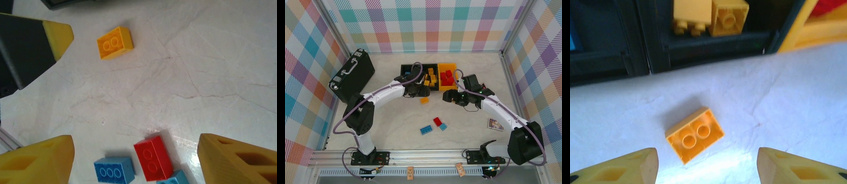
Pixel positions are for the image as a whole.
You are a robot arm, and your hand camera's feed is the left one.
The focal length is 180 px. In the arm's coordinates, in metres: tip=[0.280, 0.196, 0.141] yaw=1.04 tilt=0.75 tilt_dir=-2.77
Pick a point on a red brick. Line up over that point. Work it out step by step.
Red brick: pixel (153, 158)
Spot straight below the gripper: (204, 106)
Error right in the image ≈ -0.055 m
Error up in the image ≈ -0.068 m
Image right, in the arm's axes = (cos(yaw), sin(yaw)) = (cos(1.04), sin(1.04)) = (0.506, 0.862)
Image up, in the arm's axes = (-sin(yaw), cos(yaw)) = (-0.862, 0.506)
Move = error right × image right + error up × image up = -0.055 × (0.506, 0.862) + (-0.068) × (-0.862, 0.506) = (0.031, -0.082) m
Goal = tip + move = (0.280, 0.196) + (0.031, -0.082) = (0.311, 0.114) m
Distance to move = √(0.031² + (-0.082)²) = 0.088 m
Lined up before the move (within 0.02 m)? 0.088 ≥ 0.02, so no
